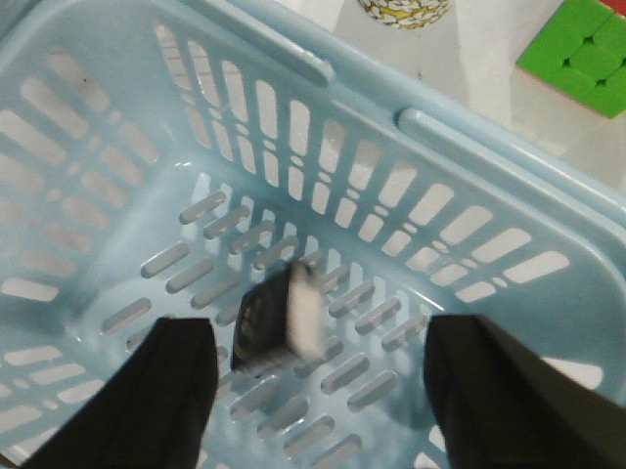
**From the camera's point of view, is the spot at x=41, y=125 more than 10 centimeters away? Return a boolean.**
true

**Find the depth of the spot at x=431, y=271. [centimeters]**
around 31.6 centimeters

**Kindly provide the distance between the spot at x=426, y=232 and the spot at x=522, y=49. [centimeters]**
around 23.4 centimeters

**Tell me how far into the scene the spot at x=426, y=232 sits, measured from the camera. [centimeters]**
around 26.7 centimeters

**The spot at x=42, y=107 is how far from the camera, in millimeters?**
around 234 millimeters

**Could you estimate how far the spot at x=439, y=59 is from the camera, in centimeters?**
around 40.4 centimeters

